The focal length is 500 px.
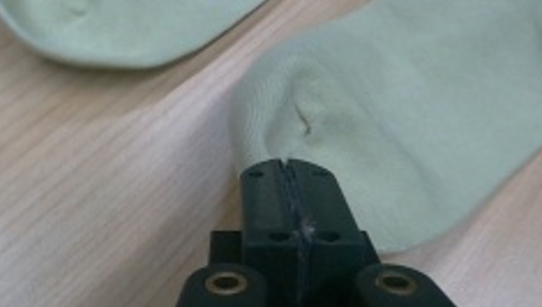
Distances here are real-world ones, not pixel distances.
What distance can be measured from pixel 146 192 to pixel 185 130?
0.025 meters

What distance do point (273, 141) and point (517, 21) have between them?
11.5 centimetres

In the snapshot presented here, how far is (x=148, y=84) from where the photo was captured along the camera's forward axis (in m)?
0.165

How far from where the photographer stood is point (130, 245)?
137mm

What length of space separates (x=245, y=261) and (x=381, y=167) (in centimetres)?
7.6

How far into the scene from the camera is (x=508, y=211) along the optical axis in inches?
6.43

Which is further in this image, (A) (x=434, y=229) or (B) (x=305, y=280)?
(A) (x=434, y=229)

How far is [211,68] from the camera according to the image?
0.173 m

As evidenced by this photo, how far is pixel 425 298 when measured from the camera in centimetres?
7.2

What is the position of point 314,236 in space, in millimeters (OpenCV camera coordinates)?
(7, 14, 83)

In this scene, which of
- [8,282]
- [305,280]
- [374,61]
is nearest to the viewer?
[305,280]

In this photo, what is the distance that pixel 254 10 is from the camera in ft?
0.622

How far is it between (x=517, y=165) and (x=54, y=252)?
149 mm

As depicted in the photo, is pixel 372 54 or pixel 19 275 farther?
pixel 372 54

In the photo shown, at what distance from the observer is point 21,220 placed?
0.443 feet

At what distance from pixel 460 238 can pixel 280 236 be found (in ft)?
0.293

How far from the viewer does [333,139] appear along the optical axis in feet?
0.483

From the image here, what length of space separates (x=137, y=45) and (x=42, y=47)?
0.100 feet

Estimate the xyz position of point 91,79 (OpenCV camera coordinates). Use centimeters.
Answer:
(-5.9, -2.4, 16.2)

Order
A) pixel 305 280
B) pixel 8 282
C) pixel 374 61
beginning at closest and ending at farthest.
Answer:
pixel 305 280, pixel 8 282, pixel 374 61

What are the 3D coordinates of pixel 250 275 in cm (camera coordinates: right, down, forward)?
(-0.3, 1.9, 7.5)

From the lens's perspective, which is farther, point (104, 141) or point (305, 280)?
point (104, 141)

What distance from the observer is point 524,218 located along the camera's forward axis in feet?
0.537
